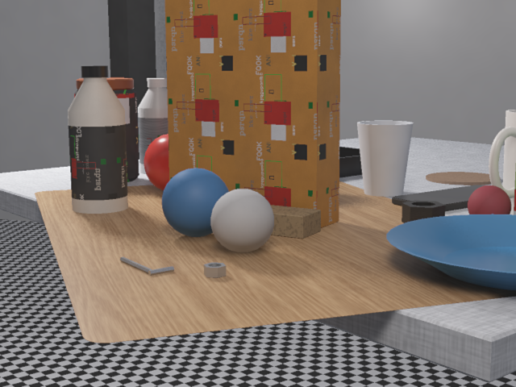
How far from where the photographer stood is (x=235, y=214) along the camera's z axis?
2.279 feet

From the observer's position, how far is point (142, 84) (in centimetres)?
242.3

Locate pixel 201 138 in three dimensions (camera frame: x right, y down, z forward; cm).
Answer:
(-6.1, -6.0, 87.4)

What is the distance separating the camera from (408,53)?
3381mm

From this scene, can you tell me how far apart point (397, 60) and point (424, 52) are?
4.47 inches

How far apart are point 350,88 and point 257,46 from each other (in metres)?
2.713

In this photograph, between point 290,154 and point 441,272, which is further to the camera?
point 290,154

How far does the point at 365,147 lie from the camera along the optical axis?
39.45 inches

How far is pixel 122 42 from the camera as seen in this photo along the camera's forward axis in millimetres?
2401

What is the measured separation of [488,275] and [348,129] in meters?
2.967

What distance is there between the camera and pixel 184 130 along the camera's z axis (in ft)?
2.902

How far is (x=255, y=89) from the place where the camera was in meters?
0.827

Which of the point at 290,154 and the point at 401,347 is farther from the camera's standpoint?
the point at 290,154

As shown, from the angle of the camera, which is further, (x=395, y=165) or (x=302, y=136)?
(x=395, y=165)

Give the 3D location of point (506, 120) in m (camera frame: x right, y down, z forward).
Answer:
(0.269, -0.079, 0.877)

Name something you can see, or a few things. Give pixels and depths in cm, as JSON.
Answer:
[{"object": "nut", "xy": [422, 210], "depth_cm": 82.3}]

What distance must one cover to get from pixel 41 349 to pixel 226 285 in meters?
1.837

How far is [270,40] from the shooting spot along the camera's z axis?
31.88 inches
